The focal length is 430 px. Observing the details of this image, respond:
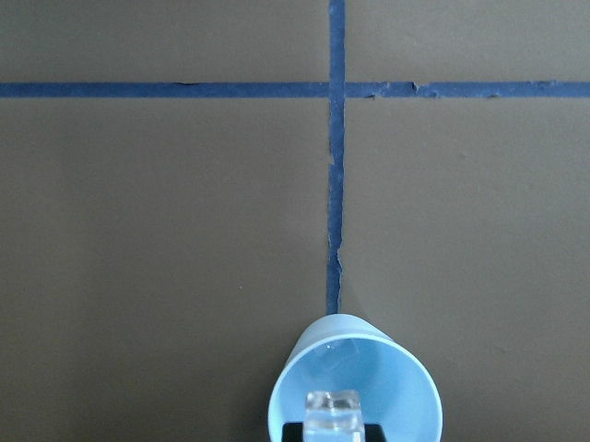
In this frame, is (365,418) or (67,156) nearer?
(365,418)

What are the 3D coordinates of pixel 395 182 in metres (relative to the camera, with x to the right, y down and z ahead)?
(0.063, -0.023, 0.269)

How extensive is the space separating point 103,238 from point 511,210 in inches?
10.21

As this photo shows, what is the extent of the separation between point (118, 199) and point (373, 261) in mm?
168

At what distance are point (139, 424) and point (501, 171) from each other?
0.924 feet

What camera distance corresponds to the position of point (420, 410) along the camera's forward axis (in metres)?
0.206

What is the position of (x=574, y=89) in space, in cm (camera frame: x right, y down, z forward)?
(17.3, -8.1, 26.4)

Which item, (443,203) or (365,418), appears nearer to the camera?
(365,418)

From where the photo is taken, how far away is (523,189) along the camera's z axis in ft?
0.874

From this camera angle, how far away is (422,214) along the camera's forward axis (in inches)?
10.57

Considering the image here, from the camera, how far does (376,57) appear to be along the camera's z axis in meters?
0.267

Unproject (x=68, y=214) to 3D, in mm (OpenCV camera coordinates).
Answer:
(-147, -4, 275)

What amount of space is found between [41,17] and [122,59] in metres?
0.060

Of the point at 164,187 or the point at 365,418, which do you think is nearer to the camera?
the point at 365,418

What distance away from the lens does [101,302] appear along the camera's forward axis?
10.86 inches

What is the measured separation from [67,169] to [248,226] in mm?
123

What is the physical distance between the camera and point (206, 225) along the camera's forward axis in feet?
0.895

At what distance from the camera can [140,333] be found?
0.275 m

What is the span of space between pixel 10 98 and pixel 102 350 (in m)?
0.174

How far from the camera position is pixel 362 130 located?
0.881 feet

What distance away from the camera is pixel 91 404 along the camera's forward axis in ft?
0.909
